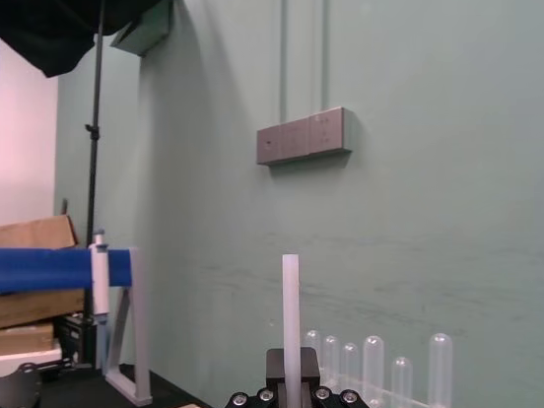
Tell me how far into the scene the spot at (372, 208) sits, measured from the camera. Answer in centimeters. 76.0cm
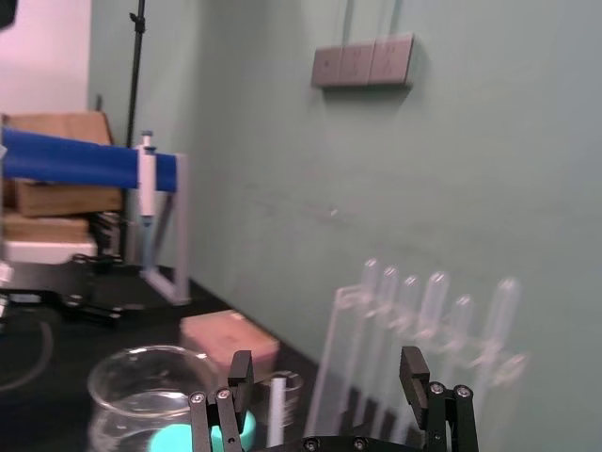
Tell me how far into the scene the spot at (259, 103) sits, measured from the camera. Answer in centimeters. 107.4cm
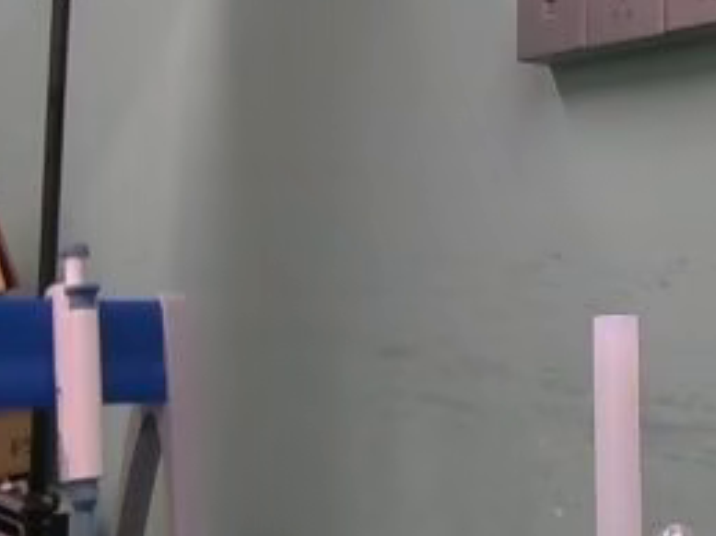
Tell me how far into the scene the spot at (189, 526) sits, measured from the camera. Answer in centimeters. 72.8cm
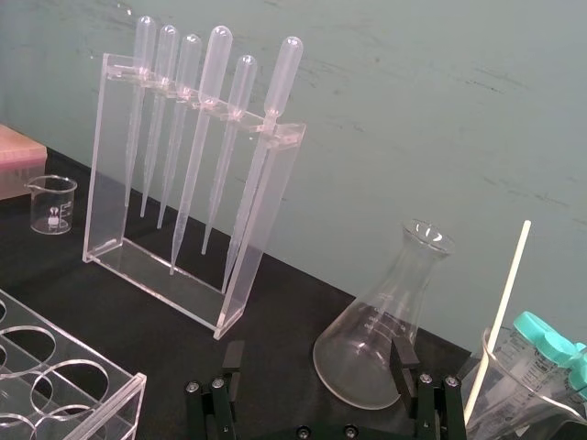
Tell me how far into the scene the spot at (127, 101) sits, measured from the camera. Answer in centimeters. 28.9cm
